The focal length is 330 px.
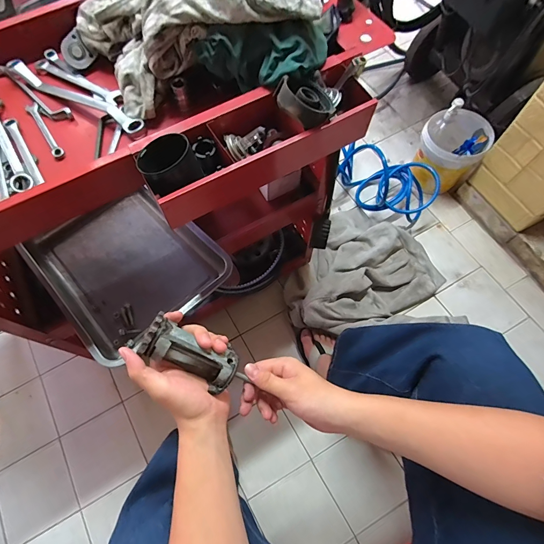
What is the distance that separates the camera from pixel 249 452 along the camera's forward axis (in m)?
0.85

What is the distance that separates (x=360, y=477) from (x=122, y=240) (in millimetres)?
815

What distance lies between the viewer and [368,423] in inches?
14.72

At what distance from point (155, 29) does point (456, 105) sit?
89.4 cm

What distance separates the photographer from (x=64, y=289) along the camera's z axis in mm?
617

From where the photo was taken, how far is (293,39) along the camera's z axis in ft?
1.32

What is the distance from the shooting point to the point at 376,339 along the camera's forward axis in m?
0.70

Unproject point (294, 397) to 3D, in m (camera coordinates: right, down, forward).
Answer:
(0.025, 0.146, 0.373)

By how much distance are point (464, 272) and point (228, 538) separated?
103.3 centimetres

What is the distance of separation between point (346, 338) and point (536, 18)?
84.4 centimetres

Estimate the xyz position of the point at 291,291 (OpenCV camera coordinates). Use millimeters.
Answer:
(56, 64, 1009)

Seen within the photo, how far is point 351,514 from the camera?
2.606 ft

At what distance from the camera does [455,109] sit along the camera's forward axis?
1000mm

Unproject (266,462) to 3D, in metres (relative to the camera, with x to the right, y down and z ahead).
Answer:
(-0.016, 0.511, 0.848)

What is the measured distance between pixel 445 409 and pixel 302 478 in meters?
0.61

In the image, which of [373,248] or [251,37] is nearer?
[251,37]

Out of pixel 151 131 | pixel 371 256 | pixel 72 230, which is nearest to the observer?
pixel 151 131

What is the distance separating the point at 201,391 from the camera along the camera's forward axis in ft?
1.15

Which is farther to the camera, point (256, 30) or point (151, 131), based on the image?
point (151, 131)

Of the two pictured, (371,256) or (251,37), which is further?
(371,256)

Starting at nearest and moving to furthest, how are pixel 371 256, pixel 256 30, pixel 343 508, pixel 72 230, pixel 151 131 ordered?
1. pixel 256 30
2. pixel 151 131
3. pixel 72 230
4. pixel 343 508
5. pixel 371 256

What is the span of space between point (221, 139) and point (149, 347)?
271 millimetres

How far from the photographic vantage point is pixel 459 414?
37.5 cm
